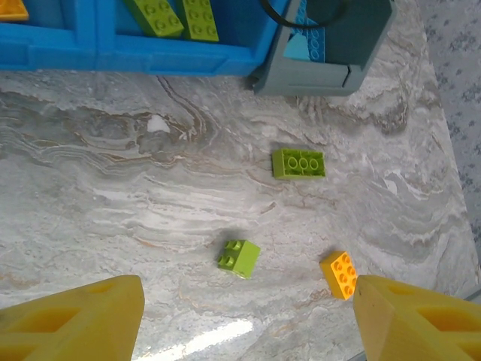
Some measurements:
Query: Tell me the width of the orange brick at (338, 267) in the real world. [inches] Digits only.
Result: 1.4
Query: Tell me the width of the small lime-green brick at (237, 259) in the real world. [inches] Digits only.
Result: 1.3
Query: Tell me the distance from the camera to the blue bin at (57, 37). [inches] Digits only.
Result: 7.9
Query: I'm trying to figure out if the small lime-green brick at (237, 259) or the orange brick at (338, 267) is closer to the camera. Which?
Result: small lime-green brick
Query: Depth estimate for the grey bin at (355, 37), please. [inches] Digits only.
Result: 14.1
